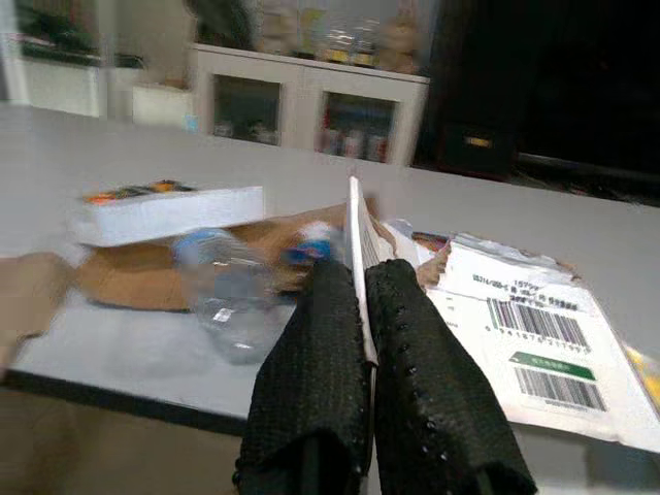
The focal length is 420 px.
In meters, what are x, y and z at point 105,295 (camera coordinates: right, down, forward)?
(-0.160, 0.038, 0.305)

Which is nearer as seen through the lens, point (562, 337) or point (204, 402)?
point (562, 337)

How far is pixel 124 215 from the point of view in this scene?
1.103ft

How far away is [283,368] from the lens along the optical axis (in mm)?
63

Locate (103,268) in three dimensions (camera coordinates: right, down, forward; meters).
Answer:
(-0.174, 0.020, 0.327)

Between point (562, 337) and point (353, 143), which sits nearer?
point (562, 337)

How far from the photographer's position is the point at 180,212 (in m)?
0.367

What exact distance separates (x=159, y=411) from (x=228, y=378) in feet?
0.133

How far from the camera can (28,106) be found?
2.912 ft

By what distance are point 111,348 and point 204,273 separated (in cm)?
7.2

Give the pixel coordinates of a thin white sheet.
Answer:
[357,241]

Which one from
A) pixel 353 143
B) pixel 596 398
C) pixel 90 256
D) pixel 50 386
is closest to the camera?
pixel 596 398

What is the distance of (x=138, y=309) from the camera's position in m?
0.297

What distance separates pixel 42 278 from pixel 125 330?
81 mm

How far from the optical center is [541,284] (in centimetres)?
16.6

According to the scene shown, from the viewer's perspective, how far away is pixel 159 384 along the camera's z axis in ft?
0.791

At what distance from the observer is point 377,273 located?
8.8cm

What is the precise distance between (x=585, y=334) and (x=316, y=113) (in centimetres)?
120.2
